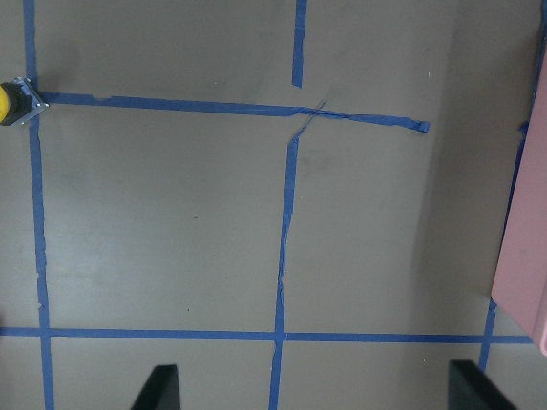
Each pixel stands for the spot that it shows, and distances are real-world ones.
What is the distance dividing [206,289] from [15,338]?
20.3 cm

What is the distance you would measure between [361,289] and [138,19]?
0.34 m

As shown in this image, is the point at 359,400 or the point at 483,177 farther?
the point at 359,400

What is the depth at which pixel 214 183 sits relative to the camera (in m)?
0.44

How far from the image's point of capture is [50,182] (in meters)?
0.43

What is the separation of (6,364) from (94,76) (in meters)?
0.31

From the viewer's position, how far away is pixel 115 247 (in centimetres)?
44.3

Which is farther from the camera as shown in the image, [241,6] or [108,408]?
[108,408]

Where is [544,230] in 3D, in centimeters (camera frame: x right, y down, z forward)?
(24.7, 2.3, 40.1)

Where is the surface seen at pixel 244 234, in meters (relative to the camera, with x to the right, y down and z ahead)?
(-0.029, 0.030, 0.449)

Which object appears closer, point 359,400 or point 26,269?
point 26,269

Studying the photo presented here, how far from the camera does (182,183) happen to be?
1.426 ft

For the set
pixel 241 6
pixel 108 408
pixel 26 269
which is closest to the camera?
pixel 241 6

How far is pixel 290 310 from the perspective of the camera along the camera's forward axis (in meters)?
0.47

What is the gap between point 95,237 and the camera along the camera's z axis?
0.44 meters

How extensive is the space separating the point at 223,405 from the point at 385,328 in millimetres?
197

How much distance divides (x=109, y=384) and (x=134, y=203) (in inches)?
7.91

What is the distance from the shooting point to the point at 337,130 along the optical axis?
43.5cm

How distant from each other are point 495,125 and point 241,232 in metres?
0.28

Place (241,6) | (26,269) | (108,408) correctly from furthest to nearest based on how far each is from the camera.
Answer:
(108,408) → (26,269) → (241,6)

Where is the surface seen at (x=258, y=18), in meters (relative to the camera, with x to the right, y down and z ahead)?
(-0.014, -0.171, 0.410)

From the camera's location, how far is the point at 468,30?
1.392 ft

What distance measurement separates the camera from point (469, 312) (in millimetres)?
483
